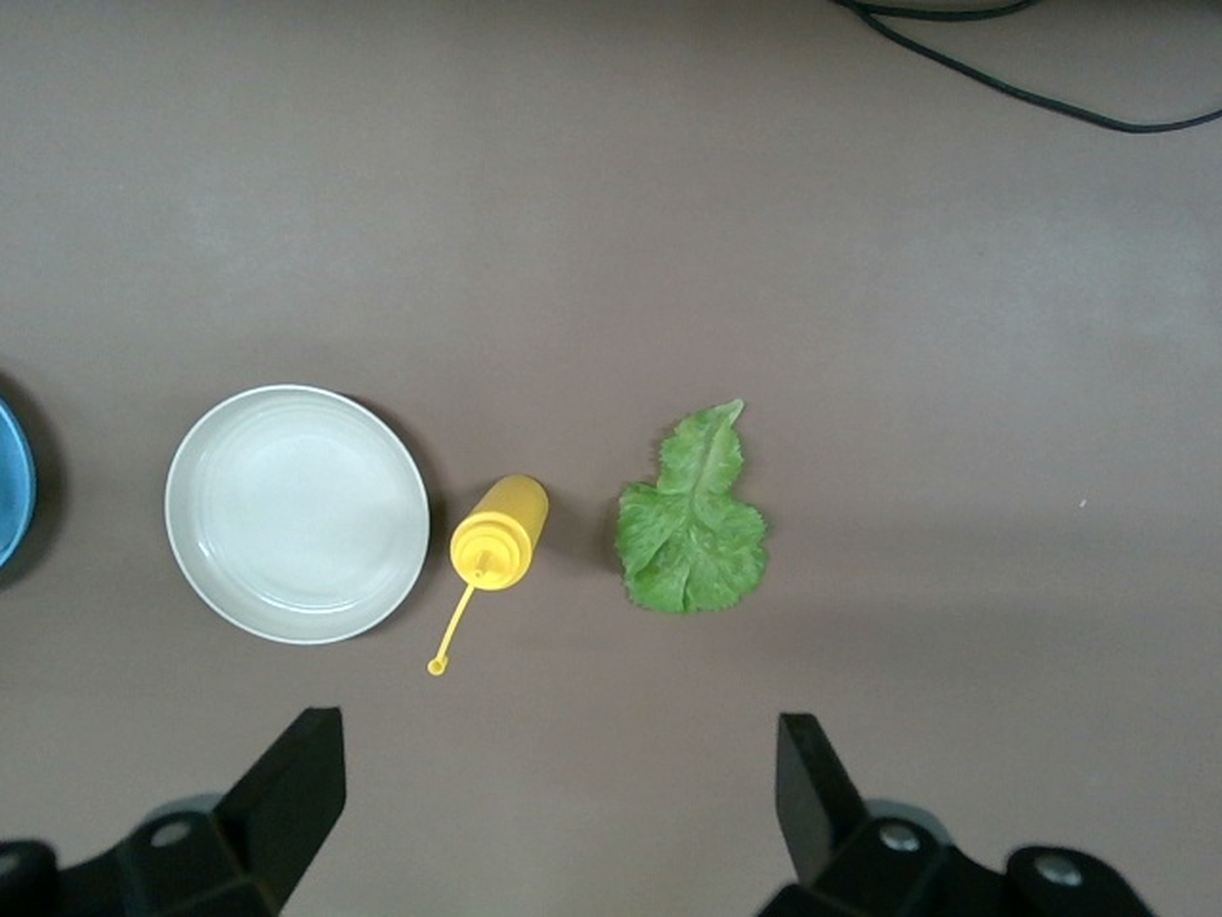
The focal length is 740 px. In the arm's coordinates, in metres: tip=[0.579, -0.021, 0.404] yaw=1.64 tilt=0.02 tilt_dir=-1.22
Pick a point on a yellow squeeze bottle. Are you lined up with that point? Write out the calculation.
Yellow squeeze bottle: at (493, 543)
Spot straight below the gripper: (605, 475)
Error right in the picture ≈ -0.061 m
Error up in the picture ≈ -0.017 m
Picture right, in the arm's axes = (cos(yaw), sin(yaw)) = (cos(1.64), sin(1.64)) = (-0.069, 0.998)
Picture up, in the arm's axes = (-sin(yaw), cos(yaw)) = (-0.998, -0.069)
Move = error right × picture right + error up × picture up = -0.061 × (-0.069, 0.998) + (-0.017) × (-0.998, -0.069) = (0.021, -0.060) m
Goal = tip + move = (0.579, -0.021) + (0.021, -0.060) = (0.600, -0.081) m
Distance to move = √(0.021² + (-0.060)²) = 0.064 m
Lined up (within 0.02 m)? 0.064 ≥ 0.02, so no
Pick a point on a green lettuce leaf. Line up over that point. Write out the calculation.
Green lettuce leaf: at (690, 543)
Spot straight below the gripper: (605, 475)
Error right in the picture ≈ 0.063 m
Error up in the picture ≈ -0.050 m
Picture right, in the arm's axes = (cos(yaw), sin(yaw)) = (cos(1.64), sin(1.64)) = (-0.069, 0.998)
Picture up, in the arm's axes = (-sin(yaw), cos(yaw)) = (-0.998, -0.069)
Move = error right × picture right + error up × picture up = 0.063 × (-0.069, 0.998) + (-0.050) × (-0.998, -0.069) = (0.046, 0.066) m
Goal = tip + move = (0.579, -0.021) + (0.046, 0.066) = (0.625, 0.045) m
Distance to move = √(0.046² + 0.066²) = 0.080 m
Already lined up (within 0.02 m)? 0.080 ≥ 0.02, so no
